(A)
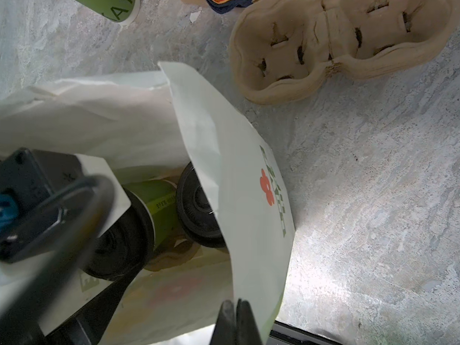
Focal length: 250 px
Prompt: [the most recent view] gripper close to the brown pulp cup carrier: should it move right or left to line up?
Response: Right.

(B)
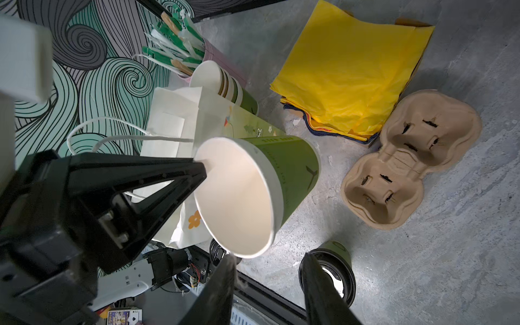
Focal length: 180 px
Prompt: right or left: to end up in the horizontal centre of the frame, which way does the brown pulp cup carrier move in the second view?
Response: Left.

